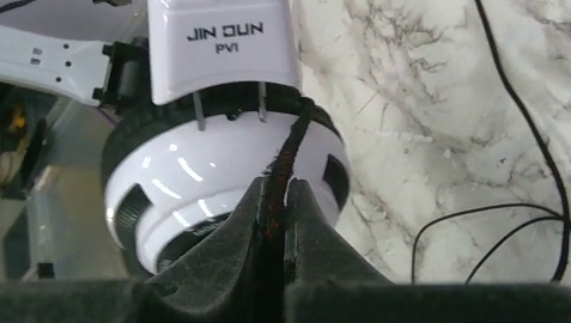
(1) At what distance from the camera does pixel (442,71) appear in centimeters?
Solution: 43.1 centimetres
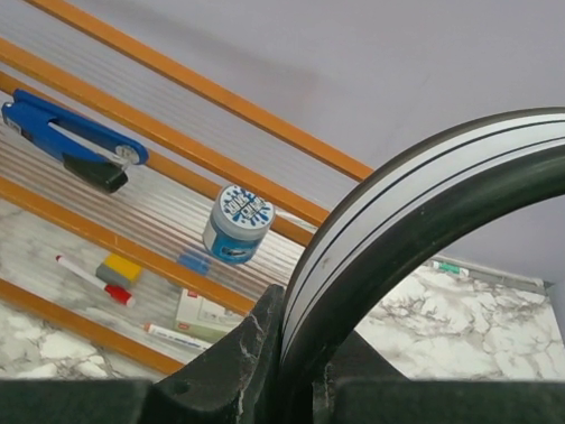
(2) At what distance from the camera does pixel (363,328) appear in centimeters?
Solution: 74.7 centimetres
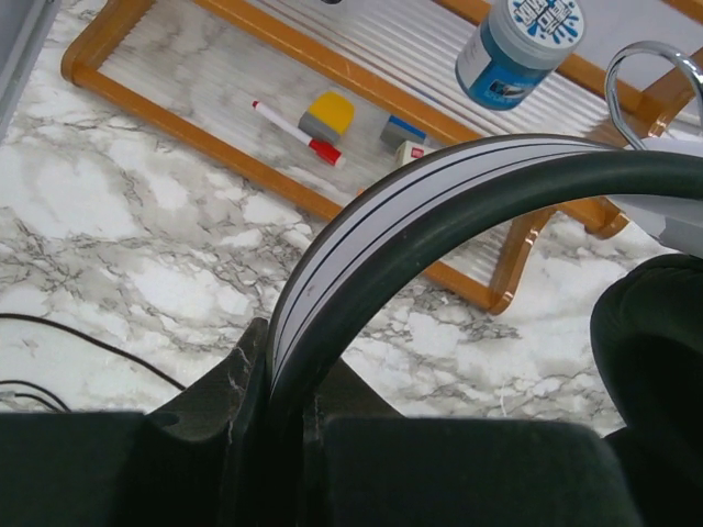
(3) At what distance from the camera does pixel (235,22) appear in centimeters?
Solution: 35.0 centimetres
